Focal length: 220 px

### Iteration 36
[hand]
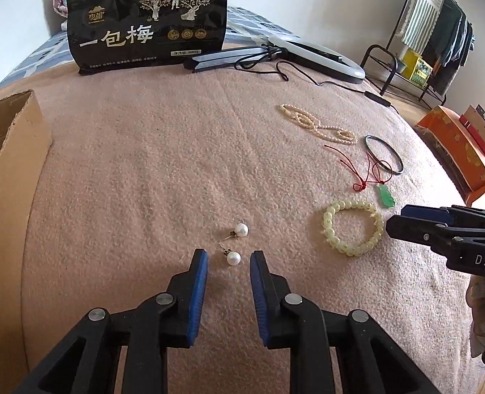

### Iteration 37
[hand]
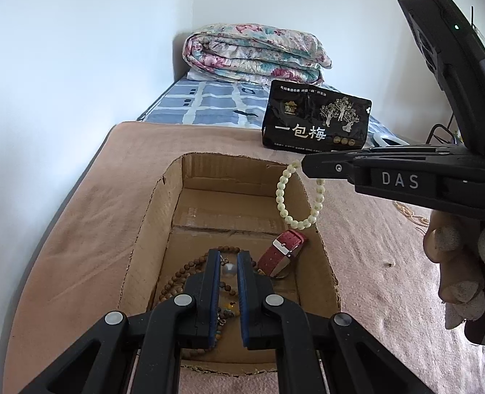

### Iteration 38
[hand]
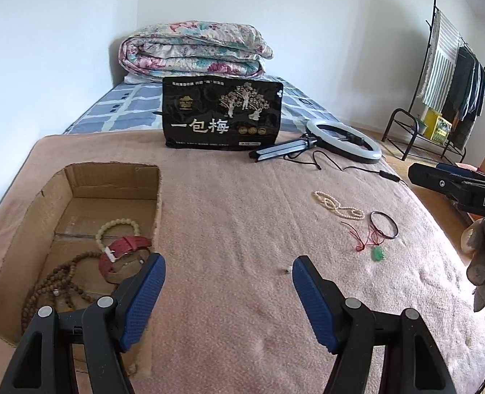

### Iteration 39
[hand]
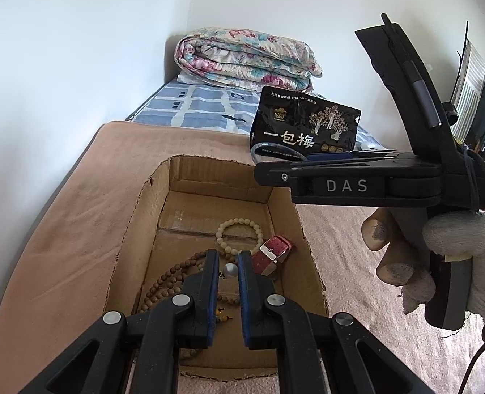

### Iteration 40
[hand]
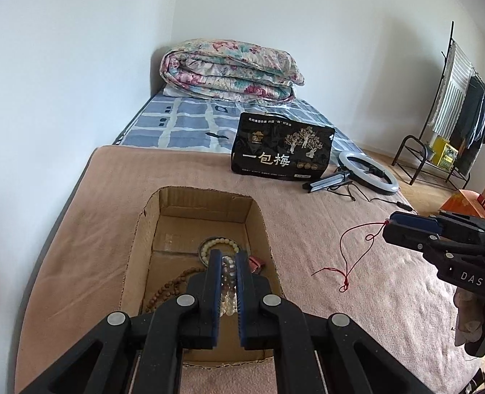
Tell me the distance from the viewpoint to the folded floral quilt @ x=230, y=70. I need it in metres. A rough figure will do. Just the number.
0.97
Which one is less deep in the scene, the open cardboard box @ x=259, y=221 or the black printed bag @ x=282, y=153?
open cardboard box
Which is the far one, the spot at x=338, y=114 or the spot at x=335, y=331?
spot at x=338, y=114
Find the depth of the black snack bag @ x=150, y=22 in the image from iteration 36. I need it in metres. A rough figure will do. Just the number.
0.22
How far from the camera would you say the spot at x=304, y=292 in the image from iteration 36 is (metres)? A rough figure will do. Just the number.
0.13
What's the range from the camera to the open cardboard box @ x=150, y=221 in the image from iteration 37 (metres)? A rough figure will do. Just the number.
0.21
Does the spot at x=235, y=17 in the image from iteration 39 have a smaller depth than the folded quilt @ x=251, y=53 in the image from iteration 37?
no
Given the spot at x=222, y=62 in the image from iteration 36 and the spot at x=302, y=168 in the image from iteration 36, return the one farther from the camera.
spot at x=222, y=62 in the image from iteration 36
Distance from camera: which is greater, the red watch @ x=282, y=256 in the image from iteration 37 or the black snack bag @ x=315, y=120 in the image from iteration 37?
black snack bag
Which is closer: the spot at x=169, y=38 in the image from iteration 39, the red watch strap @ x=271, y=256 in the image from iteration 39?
red watch strap @ x=271, y=256 in the image from iteration 39
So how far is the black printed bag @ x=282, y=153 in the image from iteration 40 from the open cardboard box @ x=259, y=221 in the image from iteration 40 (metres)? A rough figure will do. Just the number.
0.23
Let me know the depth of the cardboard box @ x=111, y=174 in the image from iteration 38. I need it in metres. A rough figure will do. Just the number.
0.28
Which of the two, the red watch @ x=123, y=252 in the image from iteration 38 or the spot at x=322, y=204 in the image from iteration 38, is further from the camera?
spot at x=322, y=204 in the image from iteration 38
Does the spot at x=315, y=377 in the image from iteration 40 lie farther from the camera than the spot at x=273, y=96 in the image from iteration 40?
no
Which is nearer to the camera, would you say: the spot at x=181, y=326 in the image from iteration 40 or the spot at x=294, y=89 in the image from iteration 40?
spot at x=181, y=326 in the image from iteration 40
